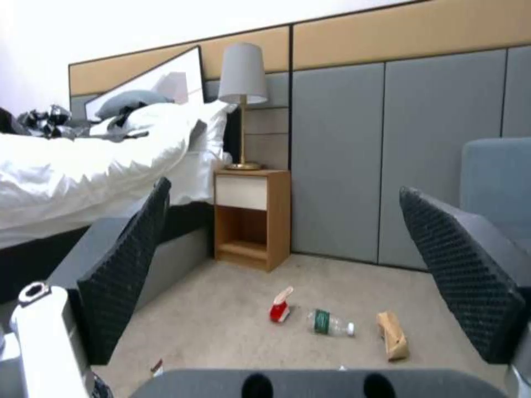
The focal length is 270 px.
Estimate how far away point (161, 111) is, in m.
1.394
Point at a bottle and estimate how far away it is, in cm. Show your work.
Location: (321, 322)
Edge pixels: (307, 320), (354, 326)
Size in the image = √((354 − 307)² + (326 − 320)²) = 47 px
Real size ≈ 16.5 cm
Distance from the camera = focal length × real size / size in the image = 270 × 16.5 / 47 = 94.8 cm
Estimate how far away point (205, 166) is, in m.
1.512
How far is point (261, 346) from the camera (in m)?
0.917
